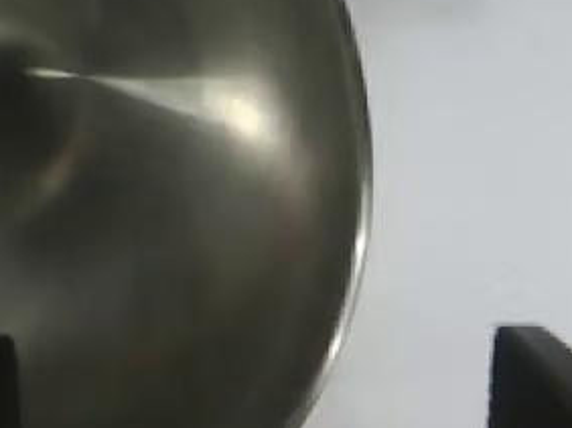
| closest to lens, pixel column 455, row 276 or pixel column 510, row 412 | Pixel column 510, row 412 |
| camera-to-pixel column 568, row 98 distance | 244 millimetres |
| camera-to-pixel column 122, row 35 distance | 259 millimetres |
